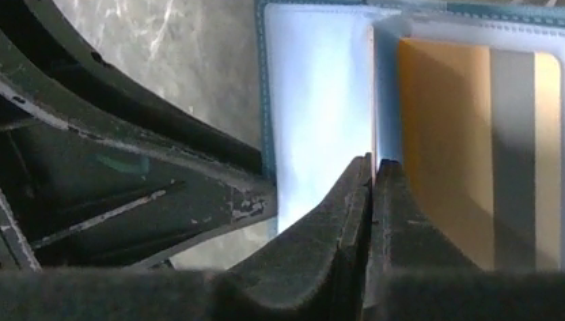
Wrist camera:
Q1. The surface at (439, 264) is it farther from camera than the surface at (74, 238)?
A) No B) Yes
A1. A)

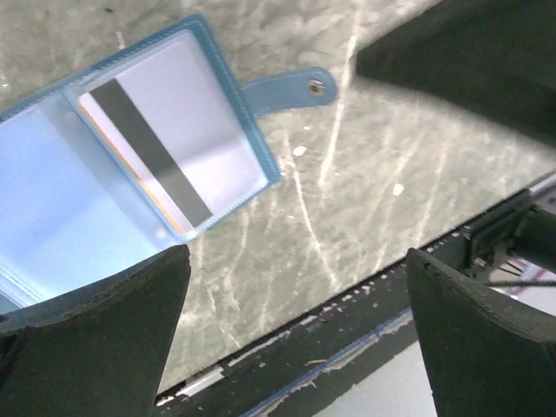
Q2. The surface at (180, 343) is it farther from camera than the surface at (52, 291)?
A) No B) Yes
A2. B)

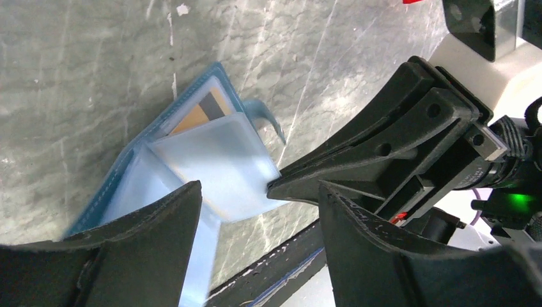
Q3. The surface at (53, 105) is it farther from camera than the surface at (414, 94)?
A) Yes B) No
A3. B)

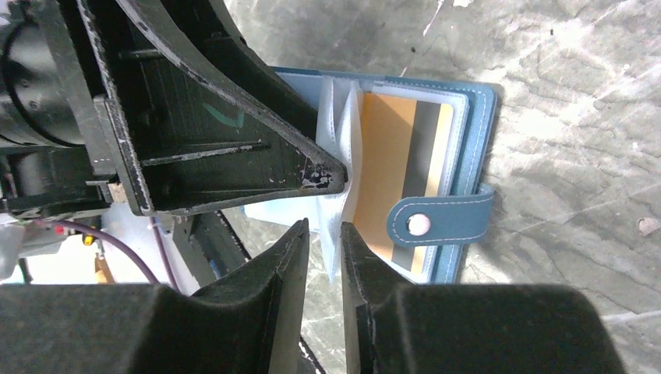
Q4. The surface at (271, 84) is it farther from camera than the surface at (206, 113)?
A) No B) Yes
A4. B)

